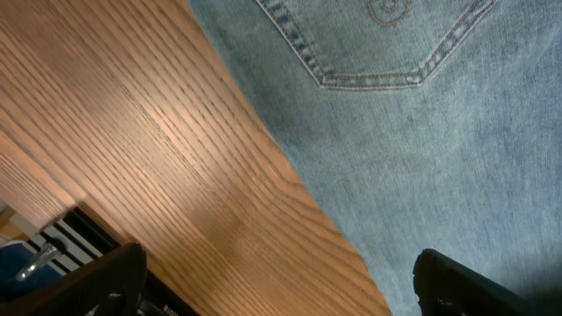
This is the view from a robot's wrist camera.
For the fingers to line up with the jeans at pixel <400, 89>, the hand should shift 84 millimeters to the right.
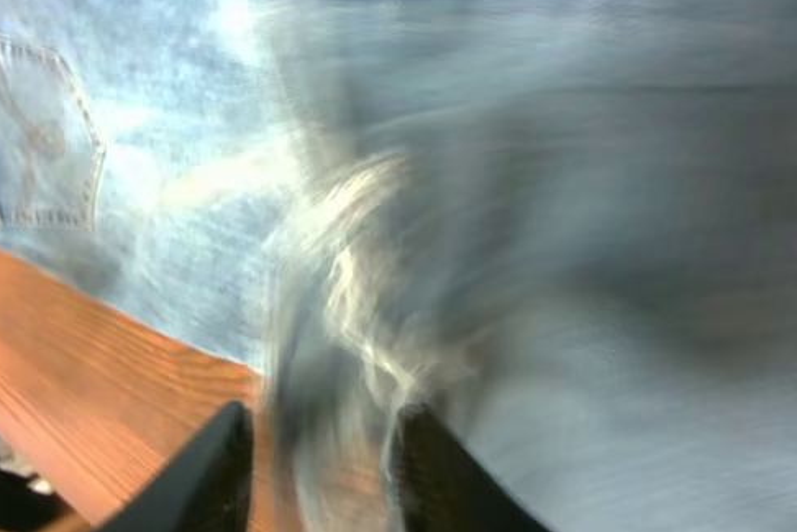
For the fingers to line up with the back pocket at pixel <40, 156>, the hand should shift 199 millimeters to the left.
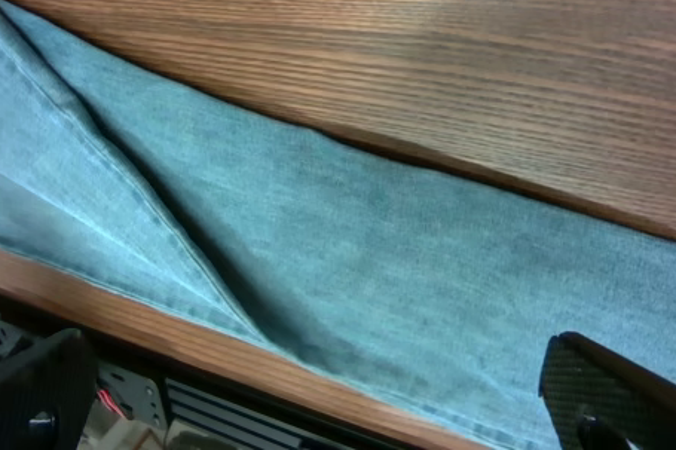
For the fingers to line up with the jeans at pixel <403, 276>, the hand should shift 50 millimeters to the right.
